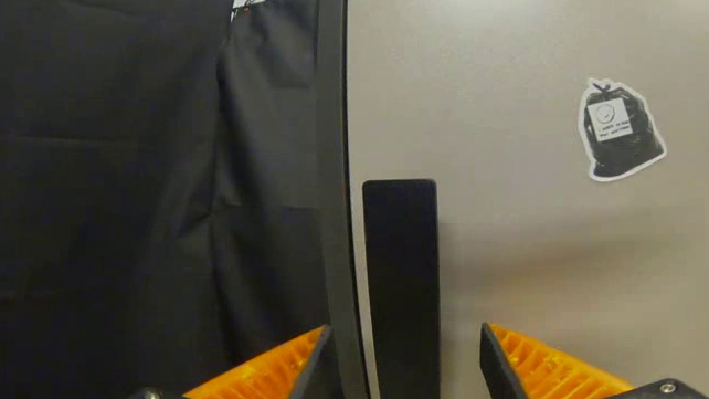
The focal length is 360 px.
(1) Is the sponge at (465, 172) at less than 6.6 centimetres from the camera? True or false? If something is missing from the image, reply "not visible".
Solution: not visible
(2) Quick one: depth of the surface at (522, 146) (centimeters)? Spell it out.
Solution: fourteen centimetres
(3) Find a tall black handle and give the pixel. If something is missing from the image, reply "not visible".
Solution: (401, 300)
